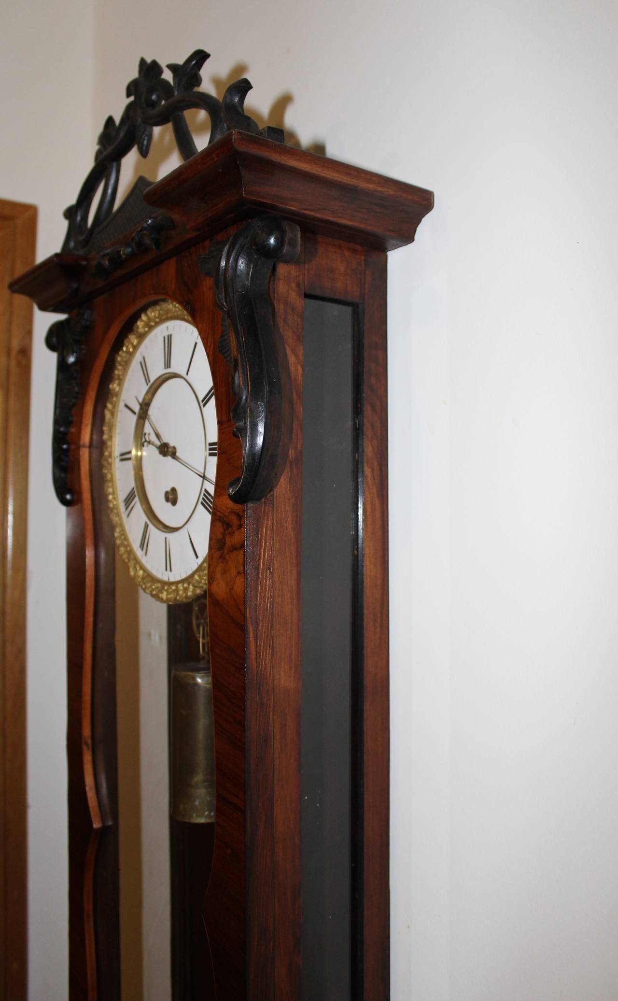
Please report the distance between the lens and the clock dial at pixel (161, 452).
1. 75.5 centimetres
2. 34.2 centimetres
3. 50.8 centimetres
1.
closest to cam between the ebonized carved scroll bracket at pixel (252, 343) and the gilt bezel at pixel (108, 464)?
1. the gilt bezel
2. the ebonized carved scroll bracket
2.
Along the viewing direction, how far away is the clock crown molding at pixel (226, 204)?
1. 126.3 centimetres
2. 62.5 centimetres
2.
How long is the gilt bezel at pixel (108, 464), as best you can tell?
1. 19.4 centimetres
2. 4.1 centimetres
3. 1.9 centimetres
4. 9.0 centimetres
1.
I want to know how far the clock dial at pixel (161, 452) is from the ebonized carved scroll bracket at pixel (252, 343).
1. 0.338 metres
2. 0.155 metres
2.
